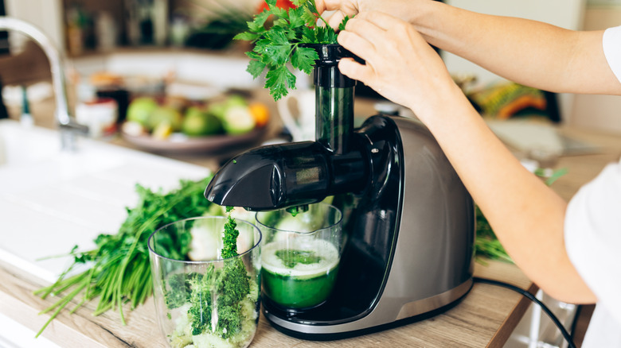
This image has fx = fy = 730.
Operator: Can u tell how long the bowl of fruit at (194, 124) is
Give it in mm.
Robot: 324 mm
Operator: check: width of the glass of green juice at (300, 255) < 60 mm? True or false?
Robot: False
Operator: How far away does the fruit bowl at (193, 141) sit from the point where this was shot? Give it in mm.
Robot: 1520 mm
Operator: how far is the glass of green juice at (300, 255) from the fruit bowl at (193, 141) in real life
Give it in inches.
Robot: 28.3 in
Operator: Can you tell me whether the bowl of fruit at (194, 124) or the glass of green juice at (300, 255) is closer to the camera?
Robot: The glass of green juice
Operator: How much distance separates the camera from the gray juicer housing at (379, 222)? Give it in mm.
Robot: 889 mm
